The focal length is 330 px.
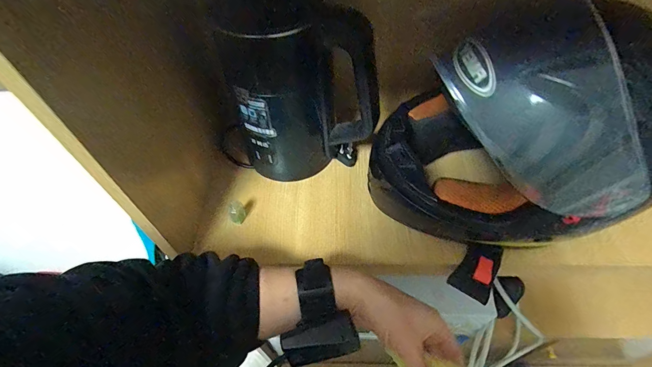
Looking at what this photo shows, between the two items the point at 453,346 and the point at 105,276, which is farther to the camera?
the point at 453,346

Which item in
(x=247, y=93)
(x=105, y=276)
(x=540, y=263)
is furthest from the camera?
(x=540, y=263)

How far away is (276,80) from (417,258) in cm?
28.1

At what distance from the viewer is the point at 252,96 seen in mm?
392

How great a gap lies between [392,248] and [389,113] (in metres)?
0.178

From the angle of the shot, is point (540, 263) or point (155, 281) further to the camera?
point (540, 263)

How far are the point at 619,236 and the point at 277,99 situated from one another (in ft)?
1.582

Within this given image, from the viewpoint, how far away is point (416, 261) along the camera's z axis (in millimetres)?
421

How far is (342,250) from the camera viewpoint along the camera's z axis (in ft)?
1.424

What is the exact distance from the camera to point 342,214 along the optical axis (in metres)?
0.468

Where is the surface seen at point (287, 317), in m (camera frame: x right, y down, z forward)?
(-0.037, 0.130, 0.318)

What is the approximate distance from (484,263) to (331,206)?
8.30 inches

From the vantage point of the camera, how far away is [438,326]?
32.2cm

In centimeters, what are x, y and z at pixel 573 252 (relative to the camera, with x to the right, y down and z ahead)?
(31.9, 8.9, 42.3)

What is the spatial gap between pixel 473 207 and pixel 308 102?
23.6 cm

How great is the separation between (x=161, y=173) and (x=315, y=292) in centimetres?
31.7

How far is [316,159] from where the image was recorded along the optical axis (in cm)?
49.8

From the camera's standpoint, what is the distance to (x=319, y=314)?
317mm

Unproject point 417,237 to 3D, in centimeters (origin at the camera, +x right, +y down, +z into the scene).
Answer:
(12.1, 7.2, 43.4)

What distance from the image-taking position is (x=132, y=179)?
19.01 inches

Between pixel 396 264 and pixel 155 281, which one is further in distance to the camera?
pixel 396 264

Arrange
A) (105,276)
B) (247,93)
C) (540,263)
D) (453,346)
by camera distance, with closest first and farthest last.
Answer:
(105,276)
(453,346)
(247,93)
(540,263)

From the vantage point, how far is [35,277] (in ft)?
0.783
